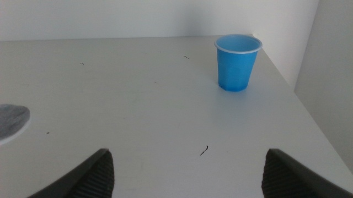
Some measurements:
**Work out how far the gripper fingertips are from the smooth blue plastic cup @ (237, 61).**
approximately 288 mm

